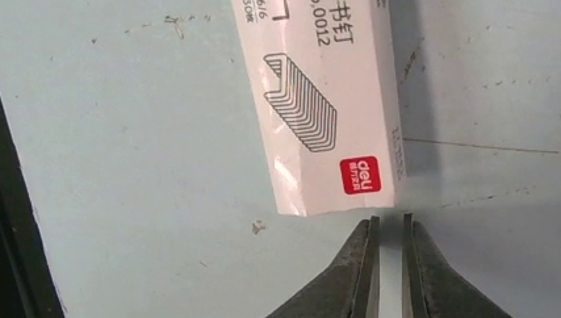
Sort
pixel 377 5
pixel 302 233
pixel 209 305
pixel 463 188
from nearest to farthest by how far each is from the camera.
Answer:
pixel 377 5, pixel 463 188, pixel 302 233, pixel 209 305

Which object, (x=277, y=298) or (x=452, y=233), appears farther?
(x=277, y=298)

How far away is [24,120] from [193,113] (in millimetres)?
52

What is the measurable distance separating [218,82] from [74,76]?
4.1cm

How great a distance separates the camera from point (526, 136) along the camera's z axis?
0.128 m

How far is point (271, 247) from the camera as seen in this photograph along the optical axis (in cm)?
16.4

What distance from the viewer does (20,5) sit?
161 mm

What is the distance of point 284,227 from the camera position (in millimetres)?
160

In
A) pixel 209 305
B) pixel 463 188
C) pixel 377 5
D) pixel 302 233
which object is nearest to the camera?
pixel 377 5

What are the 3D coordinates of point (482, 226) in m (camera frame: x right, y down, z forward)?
(0.052, 0.018, 0.140)

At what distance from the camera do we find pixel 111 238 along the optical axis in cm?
18.2

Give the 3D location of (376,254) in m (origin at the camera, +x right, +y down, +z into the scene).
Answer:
(0.021, 0.020, 0.119)

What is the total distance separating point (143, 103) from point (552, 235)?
0.112 metres

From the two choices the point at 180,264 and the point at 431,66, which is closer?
the point at 431,66

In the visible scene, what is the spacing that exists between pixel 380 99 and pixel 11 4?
10.3 centimetres

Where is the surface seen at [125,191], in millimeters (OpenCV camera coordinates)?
(-43, 9, 173)

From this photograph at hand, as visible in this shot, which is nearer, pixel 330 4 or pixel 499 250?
pixel 330 4

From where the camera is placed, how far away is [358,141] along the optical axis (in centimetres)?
12.1

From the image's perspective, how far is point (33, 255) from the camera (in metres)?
0.220

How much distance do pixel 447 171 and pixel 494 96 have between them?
23 millimetres

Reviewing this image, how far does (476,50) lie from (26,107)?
0.404 ft

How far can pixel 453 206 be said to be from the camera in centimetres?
14.1

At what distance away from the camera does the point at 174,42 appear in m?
0.150
